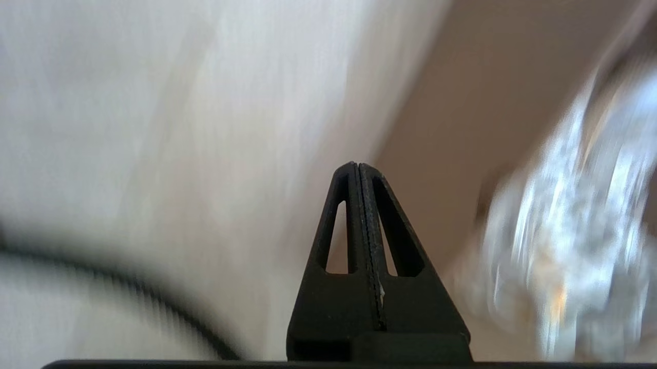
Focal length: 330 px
Where along the depth axis is the surface at (339, 299), counting from the camera (inches)? Just the number. -> 2.9
distance camera the surface at (342, 295)
Give it in inches. Just the number. -> 2.9
